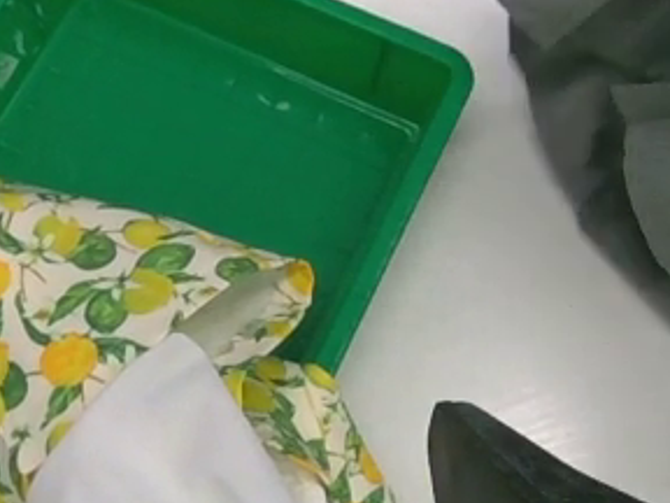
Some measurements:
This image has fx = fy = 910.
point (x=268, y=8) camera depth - 50 cm
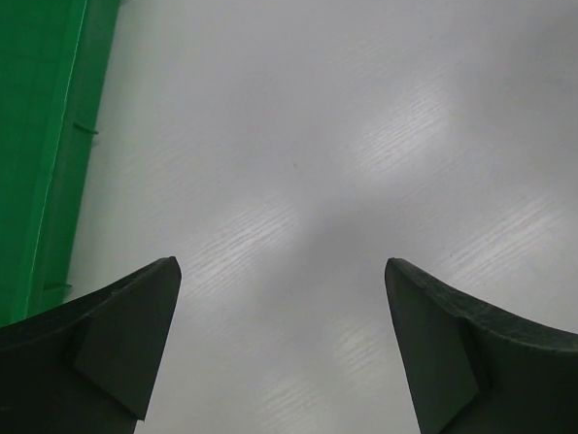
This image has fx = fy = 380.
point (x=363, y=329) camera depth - 30 cm
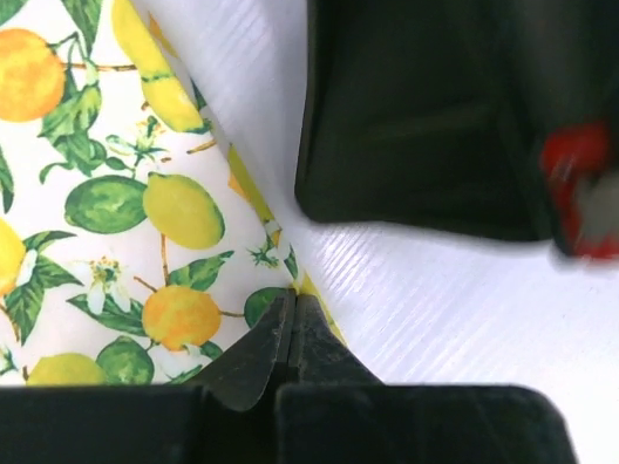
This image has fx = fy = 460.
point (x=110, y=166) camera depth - 13 cm
